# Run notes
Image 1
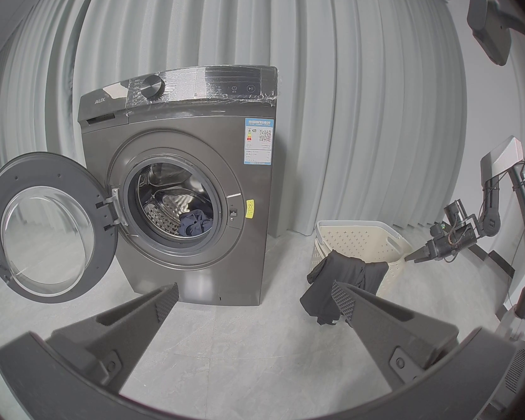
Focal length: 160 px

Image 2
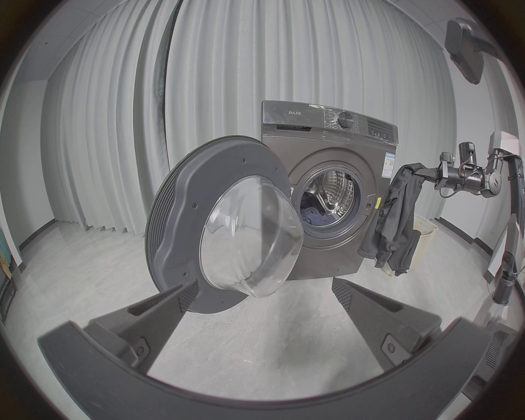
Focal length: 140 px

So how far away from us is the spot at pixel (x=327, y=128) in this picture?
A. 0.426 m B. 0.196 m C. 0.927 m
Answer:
A. 0.426 m
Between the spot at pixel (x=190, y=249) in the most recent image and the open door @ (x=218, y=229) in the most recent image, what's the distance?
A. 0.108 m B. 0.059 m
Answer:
B. 0.059 m
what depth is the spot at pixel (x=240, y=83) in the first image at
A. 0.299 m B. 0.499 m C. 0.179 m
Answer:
A. 0.299 m
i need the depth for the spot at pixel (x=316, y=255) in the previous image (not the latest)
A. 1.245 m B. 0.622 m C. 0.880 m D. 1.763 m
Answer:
B. 0.622 m
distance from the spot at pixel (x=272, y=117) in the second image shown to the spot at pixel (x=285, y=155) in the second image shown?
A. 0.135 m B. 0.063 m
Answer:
A. 0.135 m
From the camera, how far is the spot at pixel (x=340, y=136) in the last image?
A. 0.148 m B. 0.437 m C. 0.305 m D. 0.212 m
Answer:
B. 0.437 m
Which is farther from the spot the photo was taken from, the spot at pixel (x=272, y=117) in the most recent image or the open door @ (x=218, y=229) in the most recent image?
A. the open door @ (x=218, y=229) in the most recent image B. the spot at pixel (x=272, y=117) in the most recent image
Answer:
B. the spot at pixel (x=272, y=117) in the most recent image
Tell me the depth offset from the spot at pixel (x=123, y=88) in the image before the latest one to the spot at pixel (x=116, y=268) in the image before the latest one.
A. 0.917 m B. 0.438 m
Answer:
B. 0.438 m
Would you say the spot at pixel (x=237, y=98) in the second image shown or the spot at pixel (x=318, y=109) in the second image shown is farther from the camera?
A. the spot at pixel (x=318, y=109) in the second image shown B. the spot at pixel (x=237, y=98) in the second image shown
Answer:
B. the spot at pixel (x=237, y=98) in the second image shown
